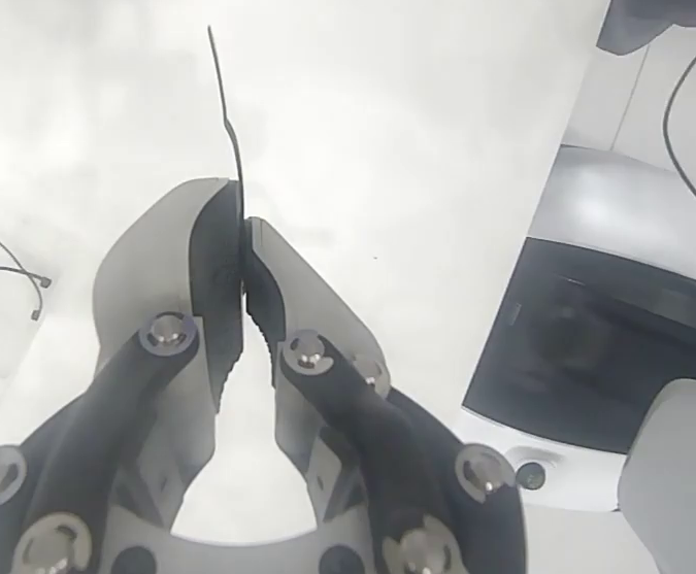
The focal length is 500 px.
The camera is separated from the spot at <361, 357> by 0.095 metres.
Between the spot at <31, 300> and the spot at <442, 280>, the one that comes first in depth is the spot at <31, 300>.
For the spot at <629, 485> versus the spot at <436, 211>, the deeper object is the spot at <629, 485>.
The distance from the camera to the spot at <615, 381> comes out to 0.899 metres.
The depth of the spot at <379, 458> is 0.077 metres.
